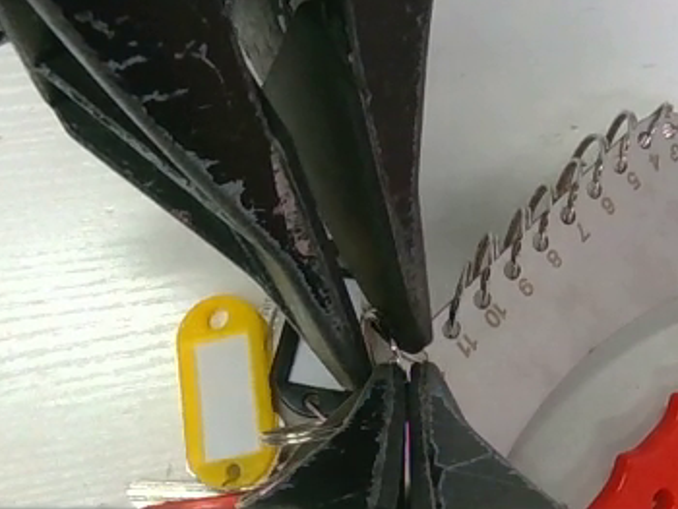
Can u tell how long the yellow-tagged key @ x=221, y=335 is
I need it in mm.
About 48 millimeters.
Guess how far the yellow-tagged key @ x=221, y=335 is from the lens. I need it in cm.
Somewhere near 19.2 centimeters.
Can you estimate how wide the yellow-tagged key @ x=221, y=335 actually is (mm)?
It's about 22 millimeters across.
